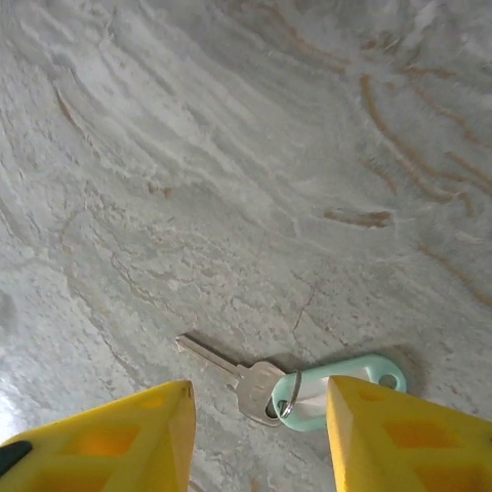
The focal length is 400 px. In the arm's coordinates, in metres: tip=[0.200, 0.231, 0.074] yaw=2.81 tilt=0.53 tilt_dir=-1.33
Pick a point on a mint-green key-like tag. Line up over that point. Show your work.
Mint-green key-like tag: at (374, 368)
Where the gripper would land: (308, 340)
Error right in the image ≈ 0.024 m
Error up in the image ≈ -0.008 m
Image right, in the arm's axes = (cos(yaw), sin(yaw)) = (cos(2.81), sin(2.81)) = (-0.946, 0.326)
Image up, in the arm's axes = (-sin(yaw), cos(yaw)) = (-0.326, -0.946)
Move = error right × image right + error up × image up = 0.024 × (-0.946, 0.326) + (-0.008) × (-0.326, -0.946) = (-0.020, 0.015) m
Target = tip + move = (0.200, 0.231) + (-0.020, 0.015) = (0.180, 0.246) m
Length of the move = √((-0.020)² + 0.015²) = 0.025 m
Lined up before the move (within 0.02 m)? 0.025 ≥ 0.02, so no
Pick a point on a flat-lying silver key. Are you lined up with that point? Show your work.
Flat-lying silver key: at (253, 381)
Where the gripper would land: (308, 340)
Error right in the image ≈ -0.023 m
Error up in the image ≈ -0.017 m
Image right, in the arm's axes = (cos(yaw), sin(yaw)) = (cos(2.81), sin(2.81)) = (-0.946, 0.326)
Image up, in the arm's axes = (-sin(yaw), cos(yaw)) = (-0.326, -0.946)
Move = error right × image right + error up × image up = -0.023 × (-0.946, 0.326) + (-0.017) × (-0.326, -0.946) = (0.027, 0.009) m
Target = tip + move = (0.200, 0.231) + (0.027, 0.009) = (0.227, 0.240) m
Length of the move = √(0.027² + 0.009²) = 0.028 m
Lined up (within 0.02 m)? 0.028 ≥ 0.02, so no
